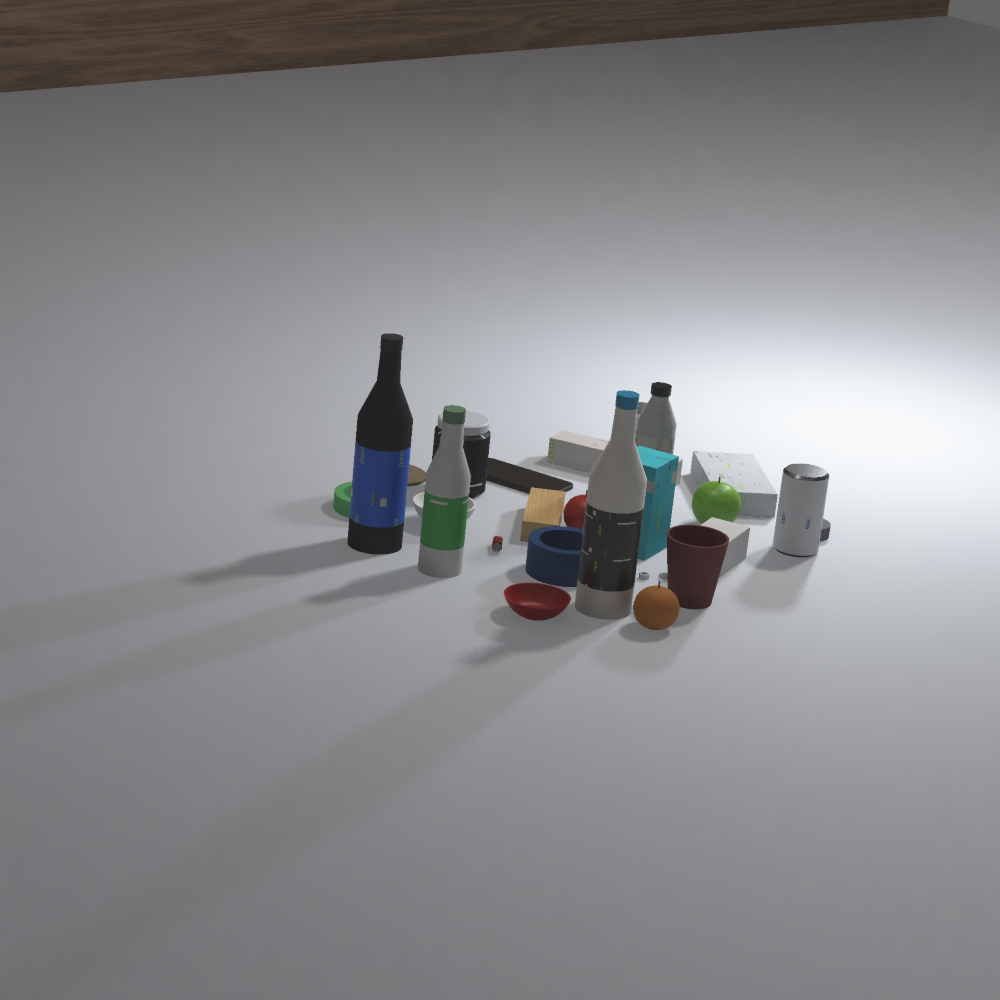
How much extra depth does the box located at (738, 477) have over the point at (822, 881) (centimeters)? about 111 cm
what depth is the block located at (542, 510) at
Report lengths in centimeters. about 373 cm
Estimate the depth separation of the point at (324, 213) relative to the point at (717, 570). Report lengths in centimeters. about 183 cm
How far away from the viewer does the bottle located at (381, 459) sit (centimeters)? about 354 cm
